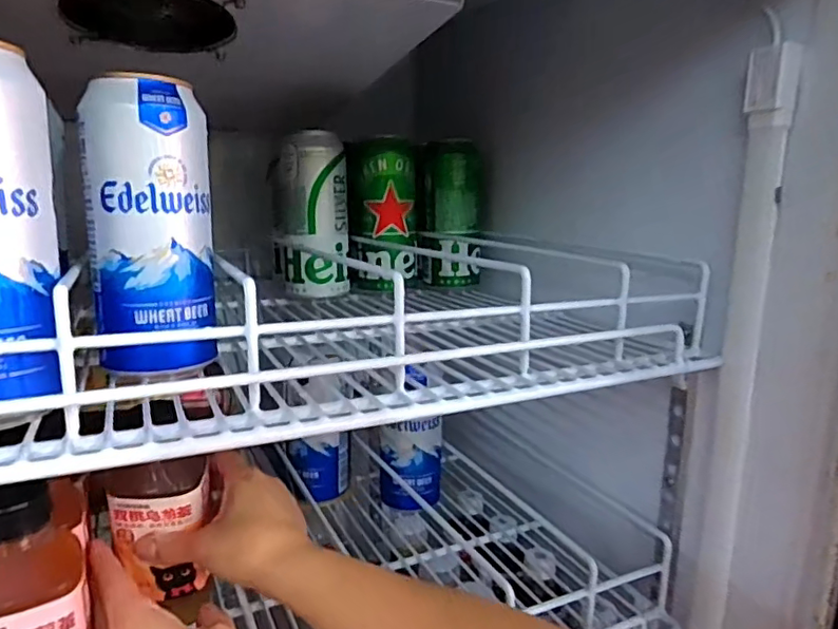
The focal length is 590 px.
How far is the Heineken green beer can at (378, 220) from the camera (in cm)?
63.0
